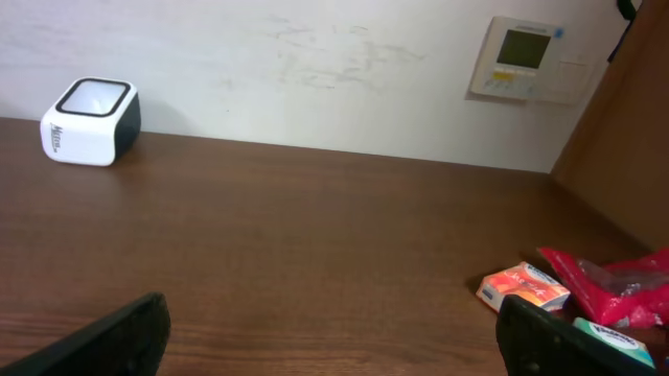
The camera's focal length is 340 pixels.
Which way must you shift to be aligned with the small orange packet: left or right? right
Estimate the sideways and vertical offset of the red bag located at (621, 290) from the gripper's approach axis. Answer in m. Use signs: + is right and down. (0.290, 0.164)
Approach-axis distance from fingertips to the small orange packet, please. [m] 0.208
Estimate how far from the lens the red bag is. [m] 0.338
